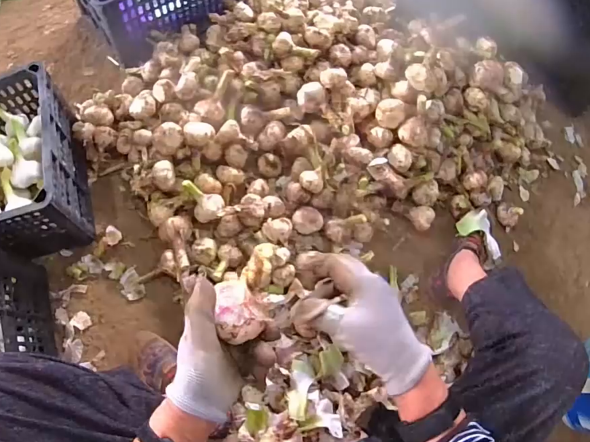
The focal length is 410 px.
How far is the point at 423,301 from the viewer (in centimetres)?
79.1

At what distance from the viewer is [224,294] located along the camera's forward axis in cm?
36.0

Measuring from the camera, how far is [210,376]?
32.4cm

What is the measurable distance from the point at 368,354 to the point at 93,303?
1.851 feet

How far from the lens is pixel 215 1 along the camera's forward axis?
0.860 m

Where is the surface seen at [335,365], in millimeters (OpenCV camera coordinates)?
(78, 247, 685)

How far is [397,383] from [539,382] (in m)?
0.189

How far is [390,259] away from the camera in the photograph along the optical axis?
808 millimetres

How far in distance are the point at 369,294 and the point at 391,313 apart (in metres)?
0.026

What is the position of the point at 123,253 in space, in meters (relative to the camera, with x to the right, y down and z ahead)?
(-0.320, 0.060, 0.725)

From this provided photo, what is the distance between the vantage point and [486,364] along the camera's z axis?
1.462 ft

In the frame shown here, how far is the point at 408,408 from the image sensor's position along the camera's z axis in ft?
1.109

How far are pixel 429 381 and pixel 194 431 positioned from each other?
0.213 meters

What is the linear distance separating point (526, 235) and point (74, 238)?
3.302 ft

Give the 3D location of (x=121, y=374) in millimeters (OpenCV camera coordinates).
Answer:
(-238, 217, 510)

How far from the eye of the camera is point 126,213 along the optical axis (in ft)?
2.487

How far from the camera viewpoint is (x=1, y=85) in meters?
0.573
